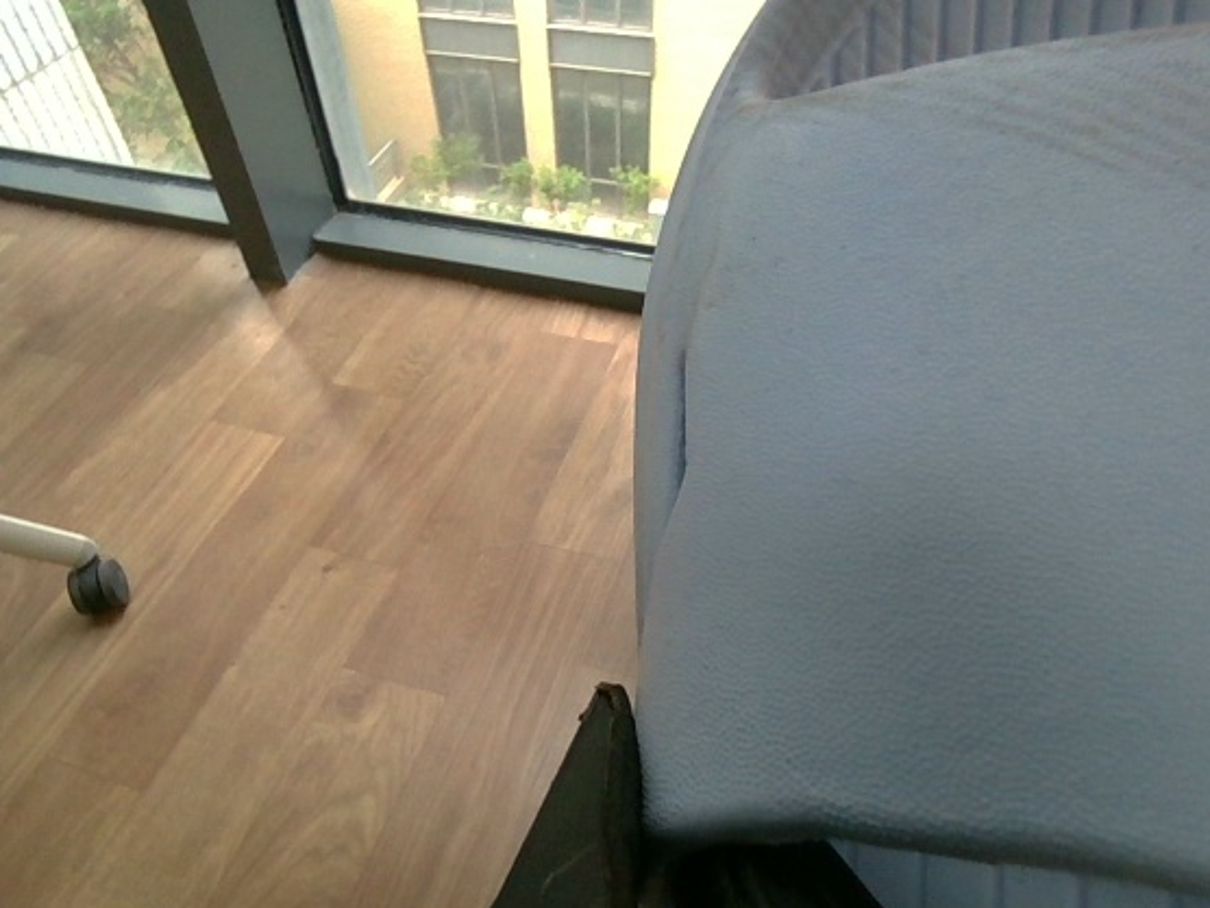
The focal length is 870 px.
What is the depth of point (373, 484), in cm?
91.3
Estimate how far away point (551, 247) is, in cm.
113.3
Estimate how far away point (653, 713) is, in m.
0.080
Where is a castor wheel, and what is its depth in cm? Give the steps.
Pixel: (99, 591)
Opposite edges: (88, 563), (108, 613)
Size in the image = sqrt((108 - 88)**2 + (613 - 563)**2) = 54 px
Actual size ~ 5.2 cm
Distance from the camera = focal length * actual size / size in the image = 870 * 5.2 / 54 = 83.8 cm
